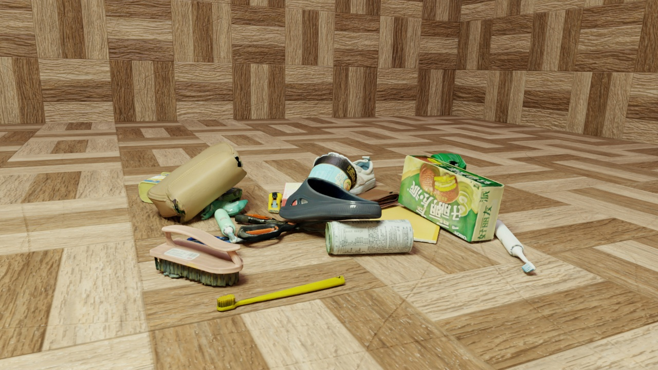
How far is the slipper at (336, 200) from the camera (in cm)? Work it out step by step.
Edge pixels: (279, 212), (381, 208)
Real size across the view ≈ 19.2 cm
Size in the image = √((381 - 279)² + (212 - 208)²) = 102 px
Focal length ≈ 470 px
Depth = focal length × real size / size in the image = 470 × 19.2 / 102 = 88.5 cm
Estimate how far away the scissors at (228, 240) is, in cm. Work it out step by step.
Edge pixels: (187, 239), (277, 239)
Real size across the view ≈ 16.1 cm
Size in the image = 277 - 187 = 90 px
Depth = focal length × real size / size in the image = 470 × 16.1 / 90 = 84.1 cm
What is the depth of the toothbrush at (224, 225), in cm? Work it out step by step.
Edge pixels: (218, 208), (235, 243)
Real size across the view ≈ 7.1 cm
Size in the image = √((235 - 218)² + (243 - 208)²) = 39 px
Depth = focal length × real size / size in the image = 470 × 7.1 / 39 = 85.6 cm
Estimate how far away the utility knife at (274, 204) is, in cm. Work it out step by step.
Edge pixels: (275, 192), (274, 213)
Real size across the view ≈ 5.0 cm
Size in the image = √((275 - 274)² + (213 - 192)²) = 21 px
Depth = focal length × real size / size in the image = 470 × 5.0 / 21 = 111.9 cm
